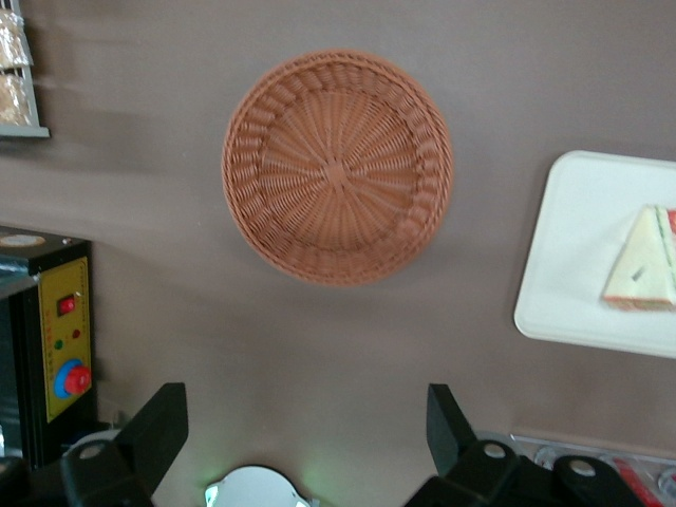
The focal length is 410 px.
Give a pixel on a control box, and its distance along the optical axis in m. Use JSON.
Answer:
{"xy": [63, 338], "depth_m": 0.587}

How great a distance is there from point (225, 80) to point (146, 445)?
0.533m

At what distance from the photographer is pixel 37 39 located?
22.00 inches

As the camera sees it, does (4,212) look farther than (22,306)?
Yes

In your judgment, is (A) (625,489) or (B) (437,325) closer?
(A) (625,489)

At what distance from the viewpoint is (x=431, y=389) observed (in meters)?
0.139

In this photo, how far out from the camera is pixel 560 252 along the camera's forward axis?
0.566 metres

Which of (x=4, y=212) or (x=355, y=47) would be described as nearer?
(x=355, y=47)

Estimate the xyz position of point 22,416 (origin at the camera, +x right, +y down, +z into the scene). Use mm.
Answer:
(-428, 212, 549)

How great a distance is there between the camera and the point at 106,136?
58.4 cm

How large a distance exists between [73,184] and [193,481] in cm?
53.9

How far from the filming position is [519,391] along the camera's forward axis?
627 millimetres

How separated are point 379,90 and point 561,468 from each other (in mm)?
490

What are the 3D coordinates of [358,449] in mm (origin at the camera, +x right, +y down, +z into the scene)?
(29, 317, 679)

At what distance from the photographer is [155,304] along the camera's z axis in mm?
645

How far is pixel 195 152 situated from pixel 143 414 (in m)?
0.517

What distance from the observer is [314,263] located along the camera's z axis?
569mm

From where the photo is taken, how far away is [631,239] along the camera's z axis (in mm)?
553

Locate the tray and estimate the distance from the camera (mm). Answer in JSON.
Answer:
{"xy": [577, 276], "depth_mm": 573}
